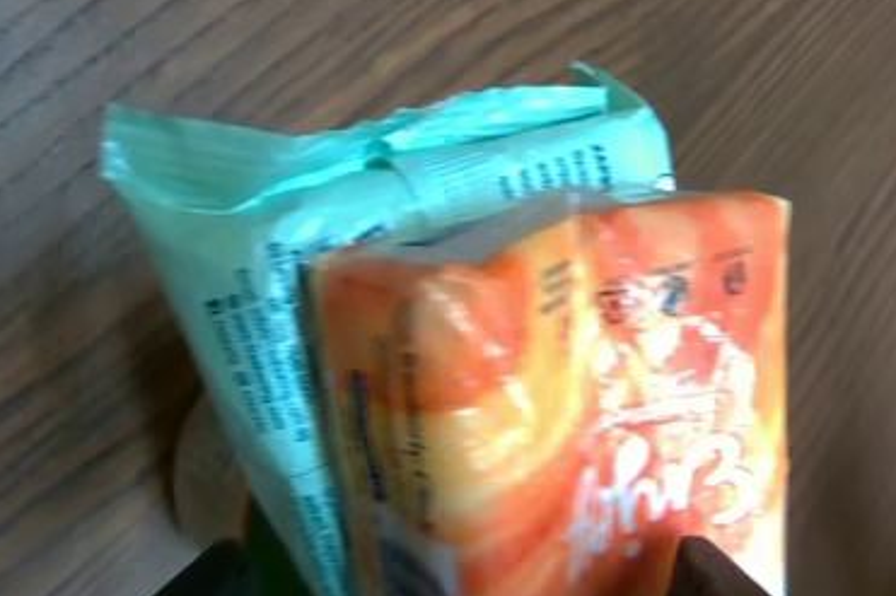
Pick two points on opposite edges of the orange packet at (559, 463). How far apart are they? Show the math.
Real span: about 5.5 cm
Edge pixels: (336, 463), (786, 463)
Apparent span = 786 - 336 = 450 px
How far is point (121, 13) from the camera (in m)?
0.177
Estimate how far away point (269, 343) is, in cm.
8.8
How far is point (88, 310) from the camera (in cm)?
17.7
